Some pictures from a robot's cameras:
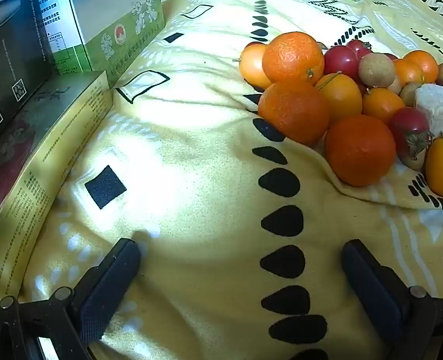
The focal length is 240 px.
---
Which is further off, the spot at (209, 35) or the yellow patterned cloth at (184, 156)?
The spot at (209, 35).
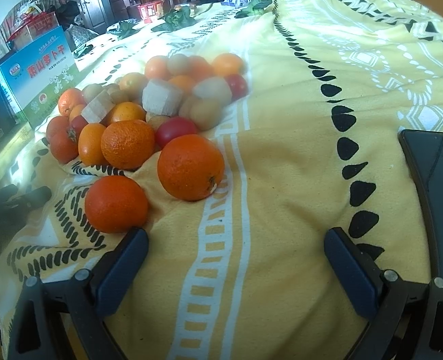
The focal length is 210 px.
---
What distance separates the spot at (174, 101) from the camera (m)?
Approx. 0.159 m.
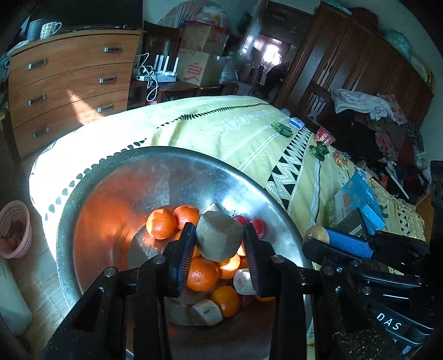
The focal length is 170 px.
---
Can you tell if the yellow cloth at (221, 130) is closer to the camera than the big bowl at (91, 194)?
No.
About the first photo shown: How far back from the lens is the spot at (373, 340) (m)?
Approx. 0.061 m.
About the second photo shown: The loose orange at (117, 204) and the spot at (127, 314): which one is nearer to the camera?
The spot at (127, 314).
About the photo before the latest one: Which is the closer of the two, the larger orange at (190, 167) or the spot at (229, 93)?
The larger orange at (190, 167).
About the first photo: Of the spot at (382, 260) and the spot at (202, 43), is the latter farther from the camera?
Yes.
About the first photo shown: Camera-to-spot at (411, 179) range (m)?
Approx. 0.109 m.
